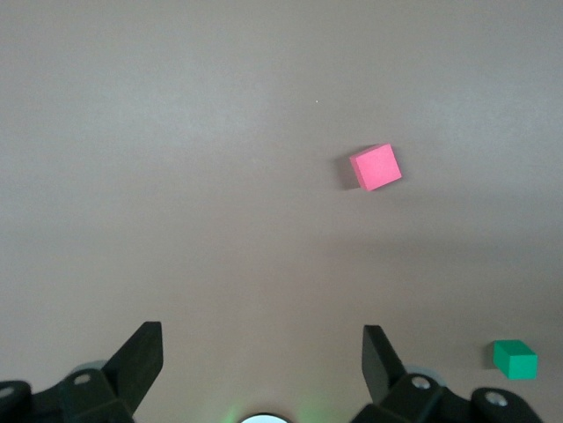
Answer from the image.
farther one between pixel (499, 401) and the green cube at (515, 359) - the green cube at (515, 359)
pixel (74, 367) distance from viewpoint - 27.7 inches
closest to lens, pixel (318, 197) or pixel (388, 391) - pixel (388, 391)
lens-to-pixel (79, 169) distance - 24.6 inches
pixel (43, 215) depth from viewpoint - 25.3 inches
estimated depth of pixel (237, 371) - 27.3 inches
